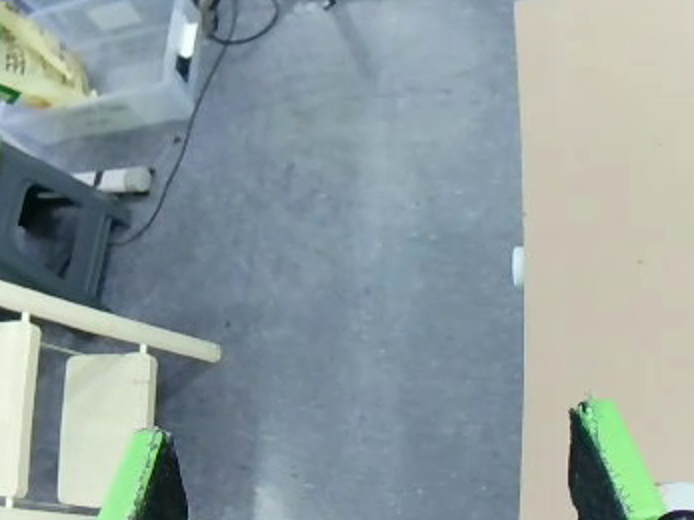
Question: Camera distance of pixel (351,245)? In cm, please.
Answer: Approximately 150.1 centimetres.

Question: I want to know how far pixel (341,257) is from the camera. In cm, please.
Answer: Approximately 149.8 centimetres.

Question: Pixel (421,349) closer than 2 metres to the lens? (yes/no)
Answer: Yes.

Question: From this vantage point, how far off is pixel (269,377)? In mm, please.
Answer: Approximately 1459 millimetres.

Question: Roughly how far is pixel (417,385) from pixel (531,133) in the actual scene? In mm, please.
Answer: Approximately 928 millimetres.

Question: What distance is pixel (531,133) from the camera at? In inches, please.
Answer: Approximately 19.6 inches.

